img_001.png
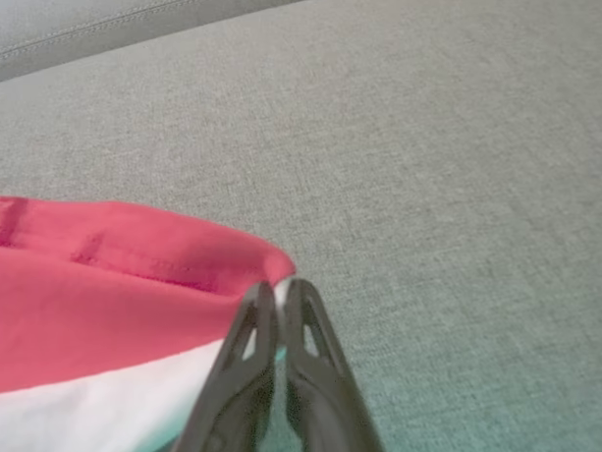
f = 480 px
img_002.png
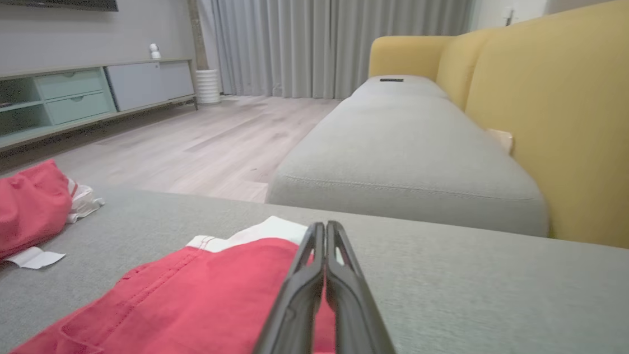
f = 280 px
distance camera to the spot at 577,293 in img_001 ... 5.7 in
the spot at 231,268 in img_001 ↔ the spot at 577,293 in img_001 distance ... 4.0 in
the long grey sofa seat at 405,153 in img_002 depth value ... 23.7 in
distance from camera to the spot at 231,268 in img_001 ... 4.8 in
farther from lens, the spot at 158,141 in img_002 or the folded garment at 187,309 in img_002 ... the spot at 158,141 in img_002
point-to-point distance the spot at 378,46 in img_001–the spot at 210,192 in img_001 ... 5.3 in
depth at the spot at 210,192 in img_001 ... 7.7 in
